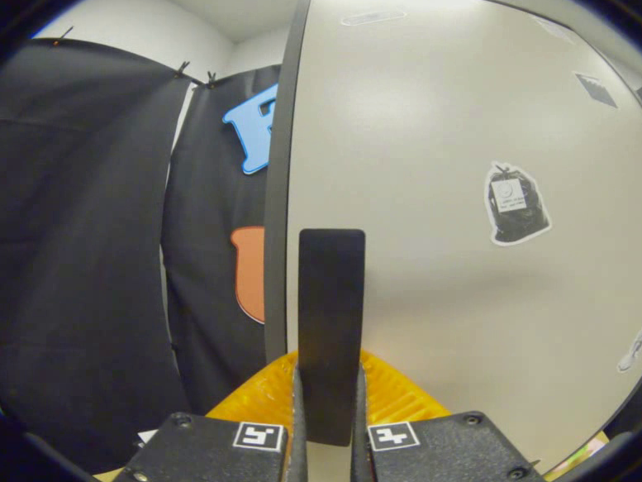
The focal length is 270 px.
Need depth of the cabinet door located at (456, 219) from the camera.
Looks like 13.6 centimeters.

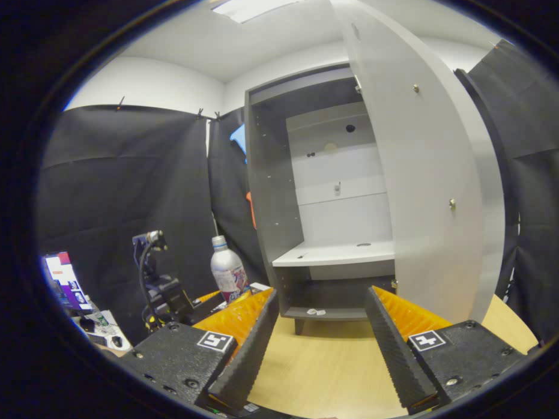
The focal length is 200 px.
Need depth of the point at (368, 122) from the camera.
Looks like 56.9 centimeters.

